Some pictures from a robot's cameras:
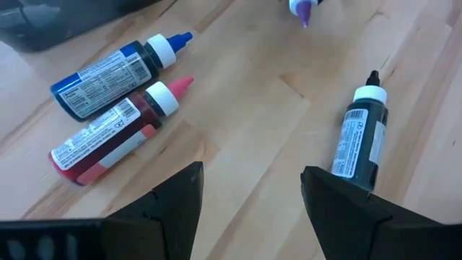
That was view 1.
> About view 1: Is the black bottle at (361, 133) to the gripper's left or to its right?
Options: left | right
right
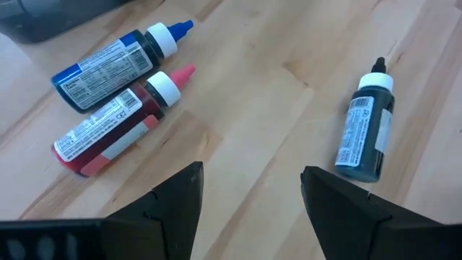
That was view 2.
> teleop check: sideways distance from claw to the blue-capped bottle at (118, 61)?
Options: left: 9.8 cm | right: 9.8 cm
left: 9.8 cm
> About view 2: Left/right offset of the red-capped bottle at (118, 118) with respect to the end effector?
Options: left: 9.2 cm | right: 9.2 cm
left: 9.2 cm
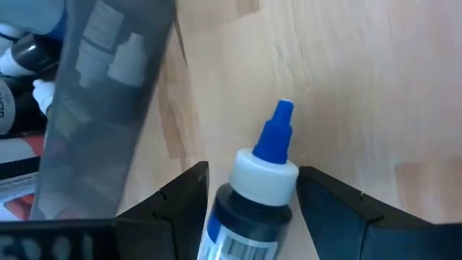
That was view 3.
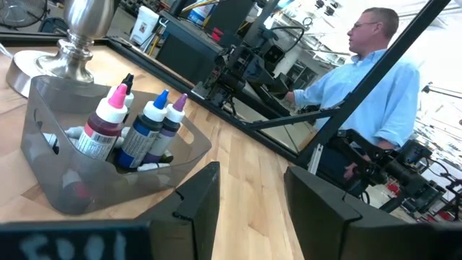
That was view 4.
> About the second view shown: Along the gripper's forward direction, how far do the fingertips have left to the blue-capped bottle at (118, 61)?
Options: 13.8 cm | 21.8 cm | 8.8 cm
8.8 cm
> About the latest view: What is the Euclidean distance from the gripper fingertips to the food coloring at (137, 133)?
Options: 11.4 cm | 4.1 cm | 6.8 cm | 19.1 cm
19.1 cm
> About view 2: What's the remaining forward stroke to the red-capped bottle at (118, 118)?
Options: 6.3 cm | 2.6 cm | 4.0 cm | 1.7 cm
6.3 cm
